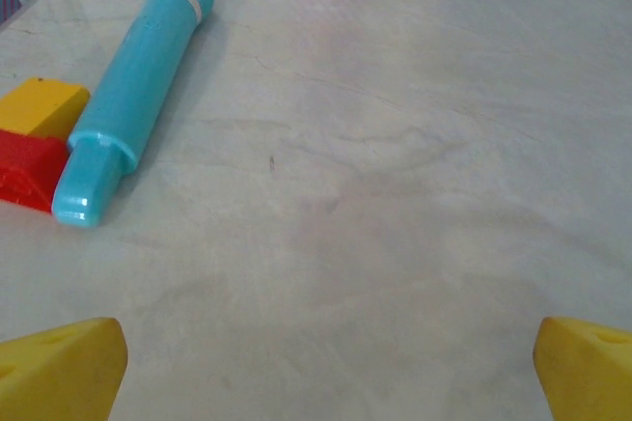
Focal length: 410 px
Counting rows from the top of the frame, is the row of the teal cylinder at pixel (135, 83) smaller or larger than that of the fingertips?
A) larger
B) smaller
B)
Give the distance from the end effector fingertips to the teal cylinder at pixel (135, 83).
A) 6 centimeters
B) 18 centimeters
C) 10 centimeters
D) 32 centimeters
B)
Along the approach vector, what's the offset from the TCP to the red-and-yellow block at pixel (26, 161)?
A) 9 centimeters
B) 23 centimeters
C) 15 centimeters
A)
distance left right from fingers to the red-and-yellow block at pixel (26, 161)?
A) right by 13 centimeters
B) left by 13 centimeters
B)
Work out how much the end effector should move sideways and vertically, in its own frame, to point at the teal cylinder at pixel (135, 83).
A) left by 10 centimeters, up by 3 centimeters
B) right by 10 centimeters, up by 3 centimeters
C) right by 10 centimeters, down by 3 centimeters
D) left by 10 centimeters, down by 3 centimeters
A)
